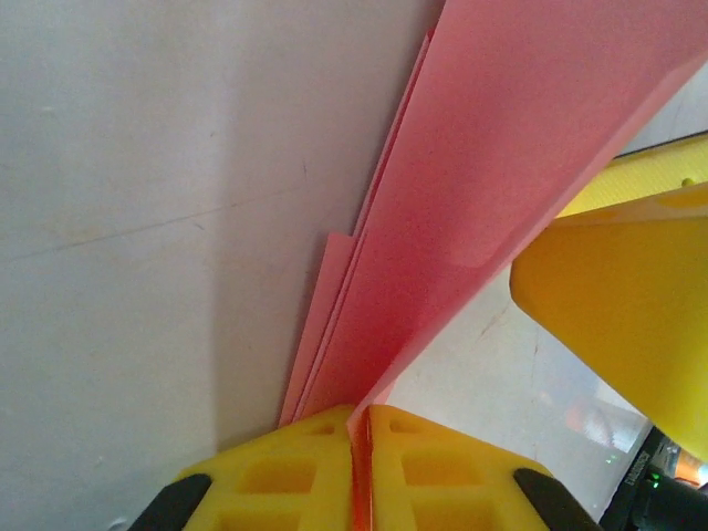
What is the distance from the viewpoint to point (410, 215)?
90mm

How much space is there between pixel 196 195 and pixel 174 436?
1.49 inches

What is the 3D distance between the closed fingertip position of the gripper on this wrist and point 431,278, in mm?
36

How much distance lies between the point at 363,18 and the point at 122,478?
84 mm

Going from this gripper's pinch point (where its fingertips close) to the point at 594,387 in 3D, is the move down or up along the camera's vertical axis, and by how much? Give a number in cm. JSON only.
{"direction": "down", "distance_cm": 3.0}

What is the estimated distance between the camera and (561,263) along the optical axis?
0.076 meters

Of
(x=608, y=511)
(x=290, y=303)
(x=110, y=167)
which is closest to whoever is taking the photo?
(x=110, y=167)

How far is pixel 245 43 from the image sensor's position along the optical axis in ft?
0.206

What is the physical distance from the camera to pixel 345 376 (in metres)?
0.089

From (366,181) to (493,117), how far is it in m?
0.034

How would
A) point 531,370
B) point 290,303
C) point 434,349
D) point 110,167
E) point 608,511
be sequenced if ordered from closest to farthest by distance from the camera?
point 110,167 → point 290,303 → point 434,349 → point 531,370 → point 608,511

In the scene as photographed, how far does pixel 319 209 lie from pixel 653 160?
9.8 cm

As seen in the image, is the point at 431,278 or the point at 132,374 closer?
the point at 132,374

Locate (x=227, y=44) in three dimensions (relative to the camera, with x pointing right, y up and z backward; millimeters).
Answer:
(-18, 31, -61)

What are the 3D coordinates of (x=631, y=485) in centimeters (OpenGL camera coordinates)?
(22.0, -17.5, -34.3)

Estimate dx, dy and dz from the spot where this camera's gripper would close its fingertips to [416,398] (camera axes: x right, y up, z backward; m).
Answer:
(0.014, 0.000, -0.019)

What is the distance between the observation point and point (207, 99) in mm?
61

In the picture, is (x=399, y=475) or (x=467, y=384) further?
(x=467, y=384)

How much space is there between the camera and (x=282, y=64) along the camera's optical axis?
0.222 feet

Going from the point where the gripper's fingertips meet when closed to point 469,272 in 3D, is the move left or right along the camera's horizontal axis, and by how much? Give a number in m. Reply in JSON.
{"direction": "right", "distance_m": 0.025}

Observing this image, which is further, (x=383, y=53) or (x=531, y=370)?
(x=531, y=370)

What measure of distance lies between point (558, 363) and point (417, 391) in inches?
3.83

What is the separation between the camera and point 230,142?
6.4cm

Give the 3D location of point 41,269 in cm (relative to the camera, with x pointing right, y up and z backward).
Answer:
(-3.8, -0.1, -5.2)

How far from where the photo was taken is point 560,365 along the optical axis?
0.598 feet

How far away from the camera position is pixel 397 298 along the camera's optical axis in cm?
9.3

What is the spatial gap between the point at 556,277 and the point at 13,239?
0.080 m
